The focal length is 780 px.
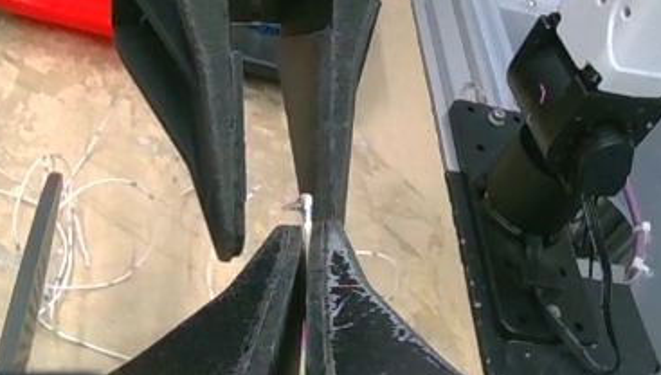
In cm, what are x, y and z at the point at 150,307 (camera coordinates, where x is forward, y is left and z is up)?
(40.9, 9.2, -6.1)

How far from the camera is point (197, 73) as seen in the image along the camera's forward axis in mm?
166

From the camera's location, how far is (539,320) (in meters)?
0.483

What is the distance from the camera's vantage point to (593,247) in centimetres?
52.7

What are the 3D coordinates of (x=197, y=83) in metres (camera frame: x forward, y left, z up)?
(0.167, 0.029, 0.023)

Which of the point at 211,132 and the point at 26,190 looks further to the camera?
the point at 26,190

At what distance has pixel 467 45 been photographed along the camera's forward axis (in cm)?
66.0

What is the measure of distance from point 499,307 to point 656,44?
0.182 meters

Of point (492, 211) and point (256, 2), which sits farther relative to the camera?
point (492, 211)

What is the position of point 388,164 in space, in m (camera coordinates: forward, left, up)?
(0.537, -0.040, 0.016)

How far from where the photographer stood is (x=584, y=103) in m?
0.418

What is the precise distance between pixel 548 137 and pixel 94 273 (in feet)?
0.854

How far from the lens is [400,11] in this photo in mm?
667

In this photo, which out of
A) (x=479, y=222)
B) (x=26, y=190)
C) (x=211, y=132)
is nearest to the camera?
(x=211, y=132)

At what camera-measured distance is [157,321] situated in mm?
405

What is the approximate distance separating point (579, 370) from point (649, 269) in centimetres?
12.1

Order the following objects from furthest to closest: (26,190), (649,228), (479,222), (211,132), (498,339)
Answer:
1. (649,228)
2. (479,222)
3. (498,339)
4. (26,190)
5. (211,132)

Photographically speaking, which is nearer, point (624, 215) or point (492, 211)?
point (492, 211)

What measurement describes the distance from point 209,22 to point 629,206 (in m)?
0.495

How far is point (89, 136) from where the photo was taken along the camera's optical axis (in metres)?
0.465

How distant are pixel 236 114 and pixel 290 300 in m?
0.068

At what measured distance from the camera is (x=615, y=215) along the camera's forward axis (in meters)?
0.567

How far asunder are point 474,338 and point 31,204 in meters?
0.263
